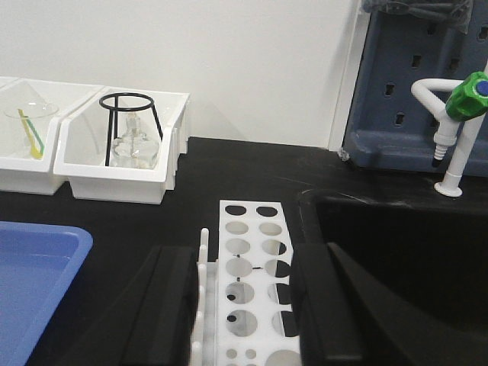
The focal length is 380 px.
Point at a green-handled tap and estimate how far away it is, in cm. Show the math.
Position in the image: (467, 103)
Endpoints: (466, 78), (466, 120)
Size in pixels = 120 - 78 = 42 px
Real size ≈ 4.6 cm
Distance from the camera = focal length · real size / size in pixels = 380 · 4.6 / 42 = 41.6 cm
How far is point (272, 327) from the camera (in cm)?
27.4
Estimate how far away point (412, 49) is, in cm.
68.1
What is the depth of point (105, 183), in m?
0.546
